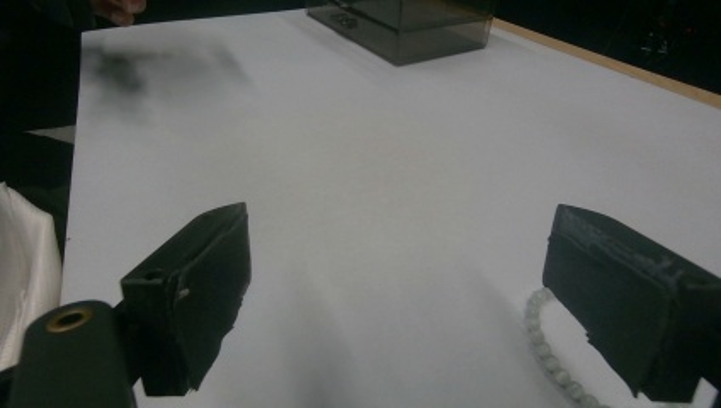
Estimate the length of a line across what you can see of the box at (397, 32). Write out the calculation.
Actual size ≈ 18.2 cm
Endpoints: (337, 32), (488, 32)
Apparent size = 488 − 337 = 151 px
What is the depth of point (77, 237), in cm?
20.3
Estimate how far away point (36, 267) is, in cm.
19.3
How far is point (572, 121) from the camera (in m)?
0.304
